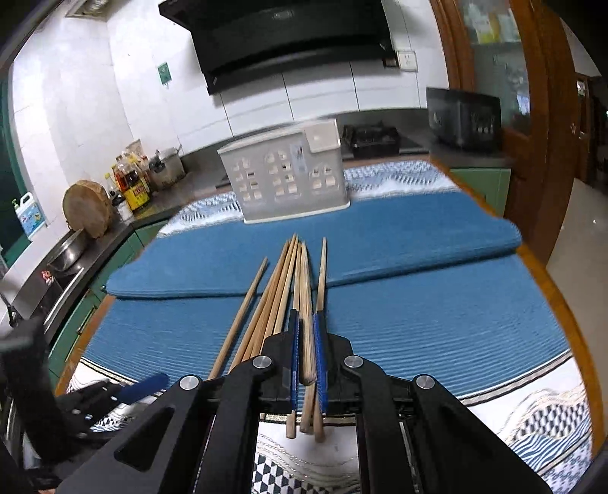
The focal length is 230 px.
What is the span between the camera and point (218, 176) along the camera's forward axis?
901 millimetres

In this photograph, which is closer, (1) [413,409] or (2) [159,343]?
(1) [413,409]

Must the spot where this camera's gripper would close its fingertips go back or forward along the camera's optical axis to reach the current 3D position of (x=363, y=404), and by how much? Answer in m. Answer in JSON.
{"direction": "back", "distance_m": 0.070}

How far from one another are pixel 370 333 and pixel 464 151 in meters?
0.802

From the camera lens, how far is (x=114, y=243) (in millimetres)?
709

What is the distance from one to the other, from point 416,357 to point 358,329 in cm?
6.3

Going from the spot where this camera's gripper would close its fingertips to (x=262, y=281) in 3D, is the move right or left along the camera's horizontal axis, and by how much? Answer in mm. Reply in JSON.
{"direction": "left", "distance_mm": 51}

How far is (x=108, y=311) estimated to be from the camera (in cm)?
32.1

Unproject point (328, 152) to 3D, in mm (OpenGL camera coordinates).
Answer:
(39, 159, -324)

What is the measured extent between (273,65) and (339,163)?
0.880 m

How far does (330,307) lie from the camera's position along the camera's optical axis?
24.1 centimetres

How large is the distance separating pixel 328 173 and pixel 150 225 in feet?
2.663

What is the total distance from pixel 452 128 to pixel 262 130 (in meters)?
0.874

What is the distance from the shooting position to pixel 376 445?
43mm

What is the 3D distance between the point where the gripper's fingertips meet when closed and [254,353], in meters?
0.105

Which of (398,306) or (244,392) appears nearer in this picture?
(244,392)

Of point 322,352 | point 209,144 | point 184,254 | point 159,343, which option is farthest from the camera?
point 209,144

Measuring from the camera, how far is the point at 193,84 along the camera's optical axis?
867mm

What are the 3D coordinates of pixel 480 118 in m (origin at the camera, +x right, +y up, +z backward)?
(0.608, 0.481, -0.515)

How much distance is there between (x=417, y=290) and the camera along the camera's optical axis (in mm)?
228

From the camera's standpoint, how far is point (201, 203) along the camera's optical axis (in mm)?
586

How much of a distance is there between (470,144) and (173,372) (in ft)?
3.253

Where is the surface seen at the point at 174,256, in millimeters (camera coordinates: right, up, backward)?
(-239, 4, -391)

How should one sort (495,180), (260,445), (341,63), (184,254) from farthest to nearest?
(341,63) → (495,180) → (184,254) → (260,445)

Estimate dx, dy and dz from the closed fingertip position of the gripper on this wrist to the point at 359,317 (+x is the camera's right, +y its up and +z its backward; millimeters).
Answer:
(55, -22, -93)

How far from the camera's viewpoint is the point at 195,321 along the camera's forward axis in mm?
266
